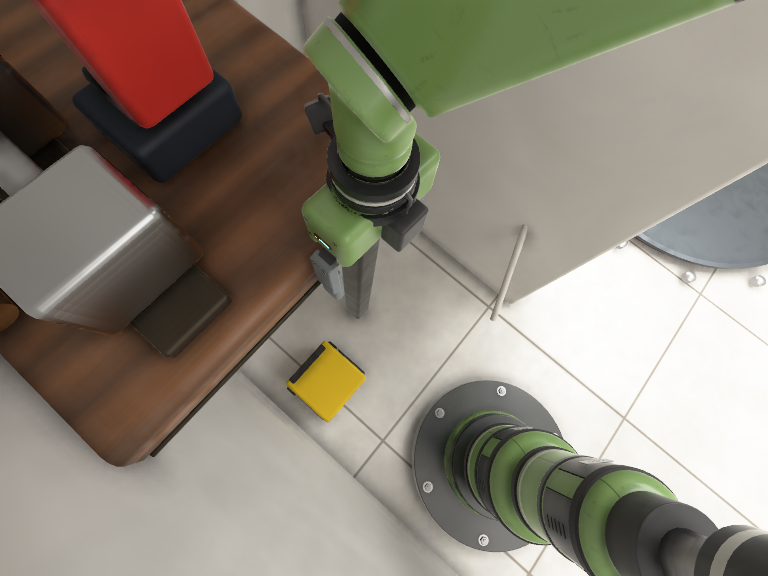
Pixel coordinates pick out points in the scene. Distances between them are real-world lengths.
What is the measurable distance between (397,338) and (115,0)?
980mm

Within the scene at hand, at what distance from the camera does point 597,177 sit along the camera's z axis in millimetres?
618

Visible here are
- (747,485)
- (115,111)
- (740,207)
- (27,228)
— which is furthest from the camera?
(740,207)

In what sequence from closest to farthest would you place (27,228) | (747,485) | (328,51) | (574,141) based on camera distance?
(328,51) → (27,228) → (574,141) → (747,485)

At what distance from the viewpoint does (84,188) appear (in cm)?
25.0

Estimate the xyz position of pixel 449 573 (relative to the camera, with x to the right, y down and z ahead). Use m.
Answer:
(0.157, 0.684, 0.915)

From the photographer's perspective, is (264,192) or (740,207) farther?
(740,207)

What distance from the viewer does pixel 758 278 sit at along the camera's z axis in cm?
123.8

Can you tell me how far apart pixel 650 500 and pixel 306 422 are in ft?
2.628

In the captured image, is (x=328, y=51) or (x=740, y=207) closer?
(x=328, y=51)

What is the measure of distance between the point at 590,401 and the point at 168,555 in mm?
1149

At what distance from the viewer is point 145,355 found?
1.050 feet

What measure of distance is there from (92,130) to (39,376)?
0.233 meters

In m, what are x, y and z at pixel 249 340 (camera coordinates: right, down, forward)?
(-0.123, 0.048, 0.349)

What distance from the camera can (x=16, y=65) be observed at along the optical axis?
383 mm

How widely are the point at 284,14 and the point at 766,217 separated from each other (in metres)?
1.633

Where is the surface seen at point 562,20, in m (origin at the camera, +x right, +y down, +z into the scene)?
(0.047, -0.070, 0.100)

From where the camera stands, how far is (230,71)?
0.400 metres

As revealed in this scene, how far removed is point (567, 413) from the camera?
3.625 feet

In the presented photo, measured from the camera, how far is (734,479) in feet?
3.583

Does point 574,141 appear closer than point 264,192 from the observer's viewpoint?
No

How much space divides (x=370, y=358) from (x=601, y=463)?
0.653m

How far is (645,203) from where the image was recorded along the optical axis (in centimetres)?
59.4
